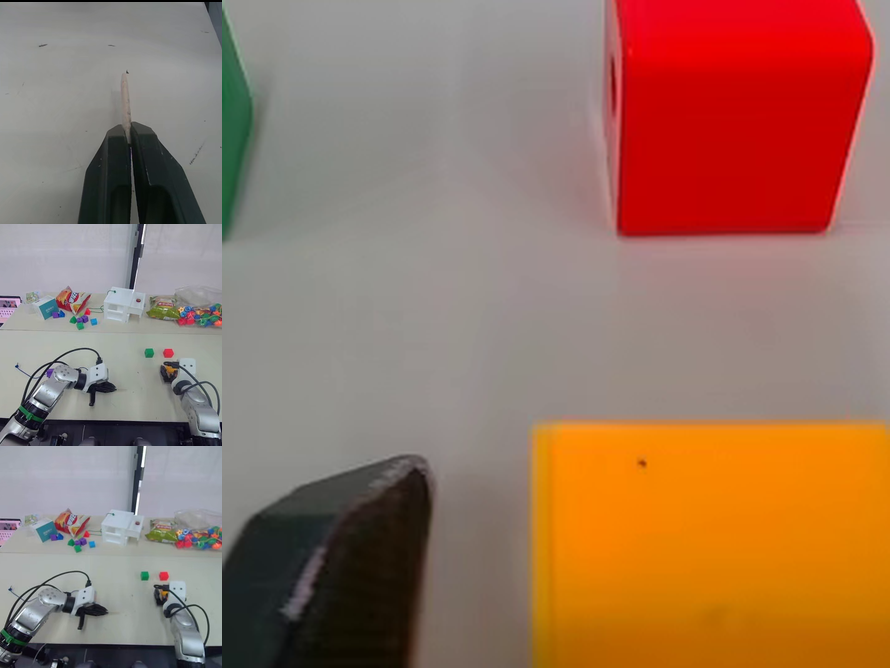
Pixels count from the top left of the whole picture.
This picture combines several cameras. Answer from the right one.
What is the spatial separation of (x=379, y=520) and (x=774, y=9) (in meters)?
0.078

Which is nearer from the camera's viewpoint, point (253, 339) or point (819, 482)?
point (819, 482)

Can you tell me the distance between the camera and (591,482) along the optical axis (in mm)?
82

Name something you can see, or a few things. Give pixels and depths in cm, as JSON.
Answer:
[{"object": "yellow block", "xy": [725, 602], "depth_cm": 7.4}]

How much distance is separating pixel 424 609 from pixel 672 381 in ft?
0.138

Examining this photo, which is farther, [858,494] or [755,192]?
[755,192]

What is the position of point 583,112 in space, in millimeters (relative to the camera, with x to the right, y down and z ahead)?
(5, -35, 158)

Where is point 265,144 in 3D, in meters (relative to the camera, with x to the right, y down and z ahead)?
(-0.044, -0.029, 0.153)

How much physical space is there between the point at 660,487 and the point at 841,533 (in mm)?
15

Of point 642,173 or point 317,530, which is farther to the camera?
point 642,173

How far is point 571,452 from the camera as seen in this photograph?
0.085 metres

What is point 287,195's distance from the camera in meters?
0.146

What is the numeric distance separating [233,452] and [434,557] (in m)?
0.029

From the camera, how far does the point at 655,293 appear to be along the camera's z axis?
5.18 inches

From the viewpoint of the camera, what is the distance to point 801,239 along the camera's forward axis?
13.8 cm

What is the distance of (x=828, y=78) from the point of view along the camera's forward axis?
11.8 cm

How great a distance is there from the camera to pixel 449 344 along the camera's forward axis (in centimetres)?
12.6

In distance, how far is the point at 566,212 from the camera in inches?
5.61
